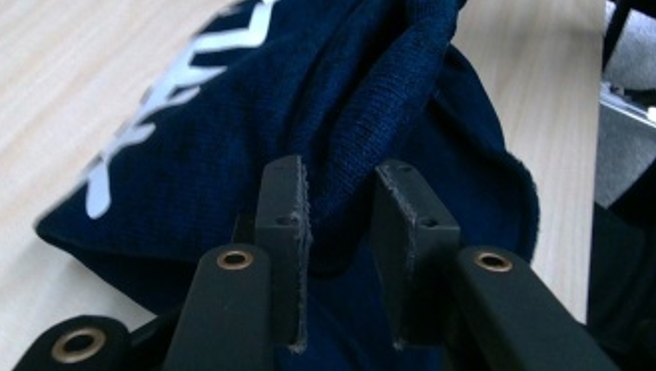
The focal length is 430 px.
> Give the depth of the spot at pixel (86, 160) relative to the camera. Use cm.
20.1
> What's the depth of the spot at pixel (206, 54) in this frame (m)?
0.186
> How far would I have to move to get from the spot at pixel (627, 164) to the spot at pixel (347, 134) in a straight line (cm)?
130.9
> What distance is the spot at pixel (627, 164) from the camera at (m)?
1.159
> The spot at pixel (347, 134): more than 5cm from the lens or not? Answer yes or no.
yes
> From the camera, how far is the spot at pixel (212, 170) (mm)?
133
